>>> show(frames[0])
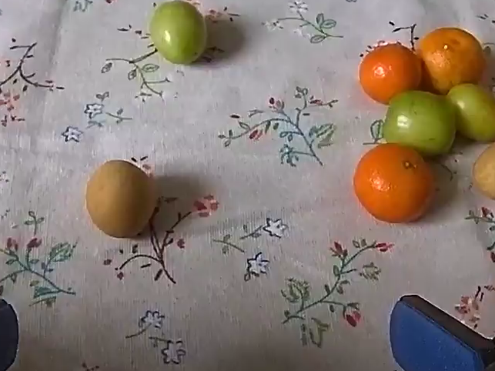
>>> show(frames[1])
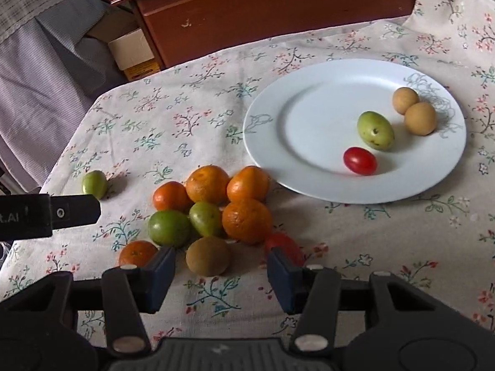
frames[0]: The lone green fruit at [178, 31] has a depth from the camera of 27.0 cm.
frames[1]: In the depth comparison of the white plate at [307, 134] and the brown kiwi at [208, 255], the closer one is the brown kiwi.
